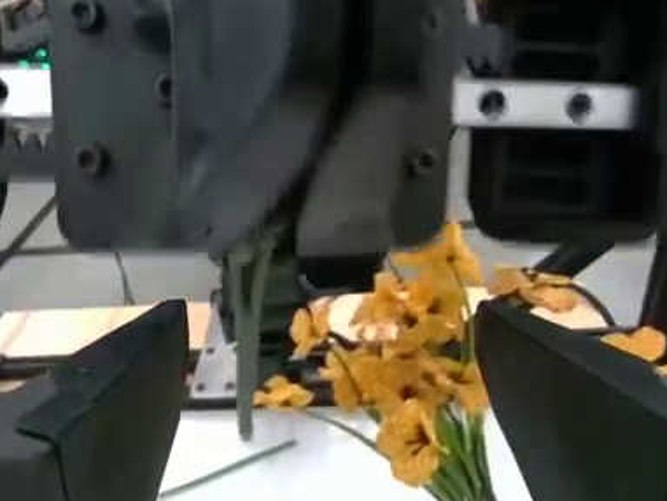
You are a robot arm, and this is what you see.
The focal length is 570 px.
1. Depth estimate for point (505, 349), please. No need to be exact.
10 cm
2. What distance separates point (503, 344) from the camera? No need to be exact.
10 cm
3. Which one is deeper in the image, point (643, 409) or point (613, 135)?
point (613, 135)
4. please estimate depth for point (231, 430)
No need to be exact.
55 cm
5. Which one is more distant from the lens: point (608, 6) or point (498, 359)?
point (608, 6)
